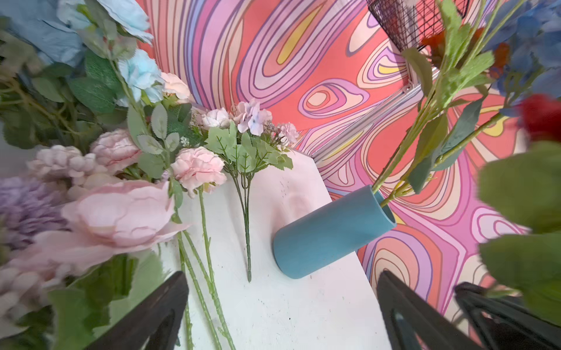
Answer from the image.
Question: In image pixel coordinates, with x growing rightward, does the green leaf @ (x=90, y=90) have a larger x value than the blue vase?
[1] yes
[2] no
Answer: 2

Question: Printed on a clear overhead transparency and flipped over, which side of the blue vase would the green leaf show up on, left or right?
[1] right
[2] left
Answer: 1

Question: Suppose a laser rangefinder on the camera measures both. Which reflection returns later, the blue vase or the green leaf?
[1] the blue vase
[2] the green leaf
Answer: 1

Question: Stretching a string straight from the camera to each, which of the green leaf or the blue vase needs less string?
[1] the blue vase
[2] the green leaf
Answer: 2

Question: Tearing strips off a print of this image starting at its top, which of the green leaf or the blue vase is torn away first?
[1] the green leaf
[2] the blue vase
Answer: 1

